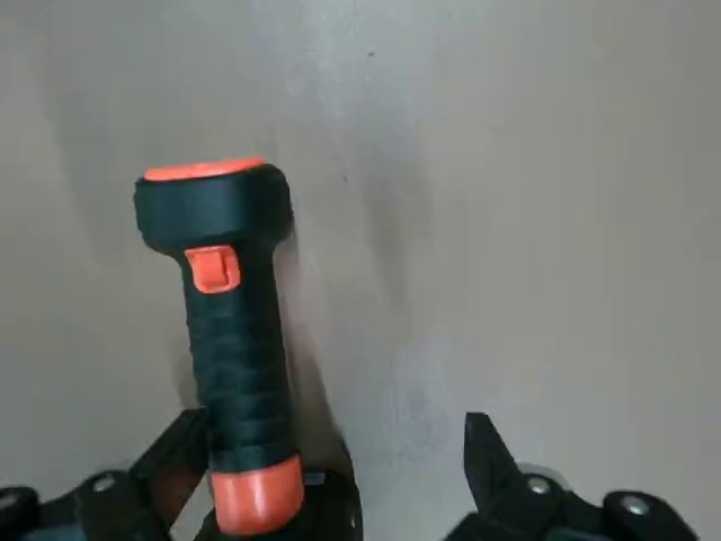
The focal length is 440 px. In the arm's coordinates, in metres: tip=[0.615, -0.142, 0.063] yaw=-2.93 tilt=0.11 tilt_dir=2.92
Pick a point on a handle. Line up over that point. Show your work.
Handle: at (221, 220)
Spot straight below the gripper: (335, 358)
Offset right in the picture ≈ -0.038 m
Offset up in the picture ≈ 0.071 m
Picture right, in the arm's axes = (cos(yaw), sin(yaw)) = (cos(-2.93), sin(-2.93)) = (-0.978, -0.210)
Picture up, in the arm's axes = (-sin(yaw), cos(yaw)) = (0.210, -0.978)
Move = offset right * picture right + offset up * picture up = -0.038 * (-0.978, -0.210) + 0.071 * (0.210, -0.978) = (0.052, -0.061) m
Target = tip + move = (0.615, -0.142) + (0.052, -0.061) = (0.667, -0.203) m
Distance to move = sqrt(0.052^2 + (-0.061)^2) = 0.080 m
Lined up already (within 0.02 m)? 0.080 >= 0.02, so no
